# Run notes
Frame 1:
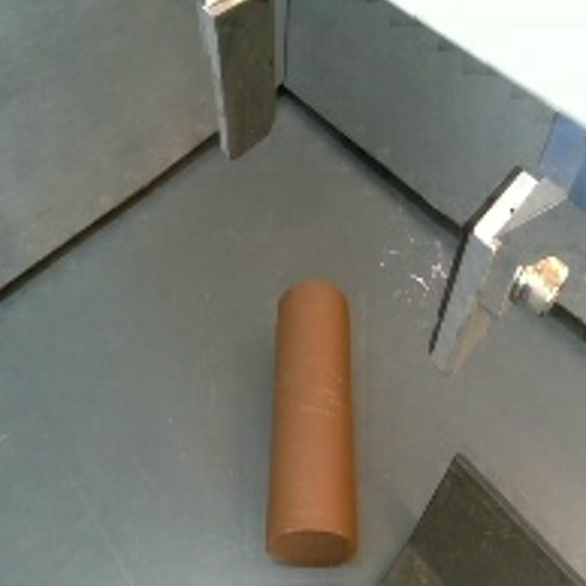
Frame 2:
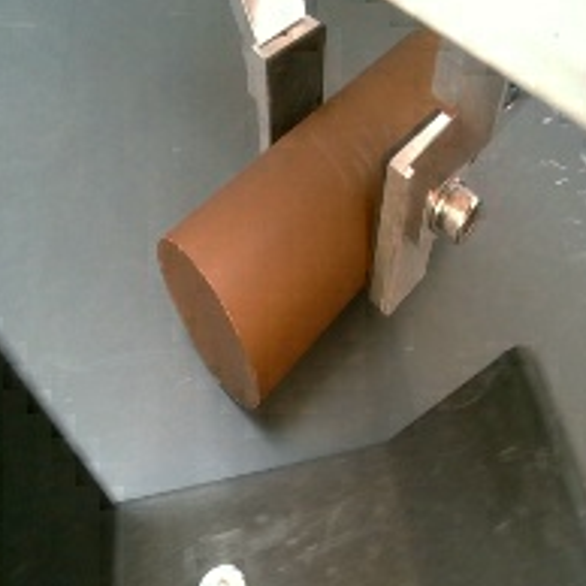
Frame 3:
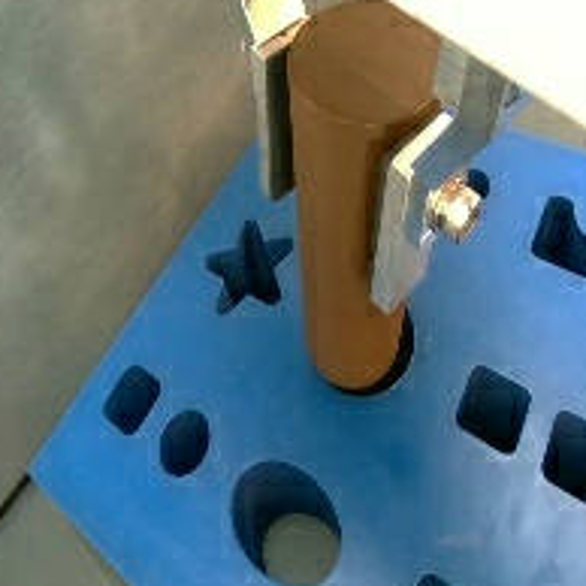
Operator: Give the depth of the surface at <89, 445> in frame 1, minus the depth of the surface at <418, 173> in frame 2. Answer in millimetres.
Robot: 138 mm.
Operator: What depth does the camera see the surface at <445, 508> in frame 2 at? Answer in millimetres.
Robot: Around 107 mm.
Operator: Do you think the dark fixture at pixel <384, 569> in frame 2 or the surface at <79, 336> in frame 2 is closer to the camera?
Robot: The dark fixture at pixel <384, 569> in frame 2.
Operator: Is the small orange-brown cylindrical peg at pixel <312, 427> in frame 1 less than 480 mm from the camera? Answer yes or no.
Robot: Yes.
